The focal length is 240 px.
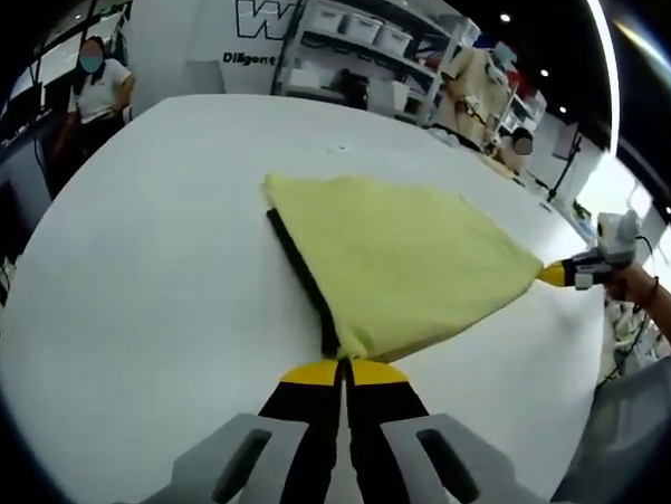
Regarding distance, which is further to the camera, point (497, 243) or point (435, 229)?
point (497, 243)

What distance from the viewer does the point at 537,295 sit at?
249 millimetres

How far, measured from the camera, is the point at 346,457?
0.290 feet

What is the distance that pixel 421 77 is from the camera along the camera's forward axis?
89.76 inches

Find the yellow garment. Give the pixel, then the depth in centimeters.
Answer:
(400, 272), 18.8 centimeters

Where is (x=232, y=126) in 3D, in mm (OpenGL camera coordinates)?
(-201, 243, -384)

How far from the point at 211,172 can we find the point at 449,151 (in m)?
0.87

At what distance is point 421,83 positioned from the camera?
7.719ft

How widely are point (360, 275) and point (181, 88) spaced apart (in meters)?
1.93

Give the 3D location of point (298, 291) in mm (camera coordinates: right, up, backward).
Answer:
(-26, -27, -165)

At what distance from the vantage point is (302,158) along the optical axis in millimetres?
332

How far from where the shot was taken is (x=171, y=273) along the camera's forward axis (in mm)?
142

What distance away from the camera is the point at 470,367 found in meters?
0.15

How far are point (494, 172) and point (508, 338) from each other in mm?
1033

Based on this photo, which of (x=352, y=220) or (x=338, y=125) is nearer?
(x=352, y=220)

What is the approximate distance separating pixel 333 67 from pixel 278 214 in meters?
2.65

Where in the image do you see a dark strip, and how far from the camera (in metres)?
(302,276), 0.175 metres

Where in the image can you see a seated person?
(98, 87)

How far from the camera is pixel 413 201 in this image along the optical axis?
0.30 metres

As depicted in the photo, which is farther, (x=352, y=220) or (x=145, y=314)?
(x=352, y=220)

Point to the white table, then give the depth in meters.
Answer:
[149, 278], 0.132 meters
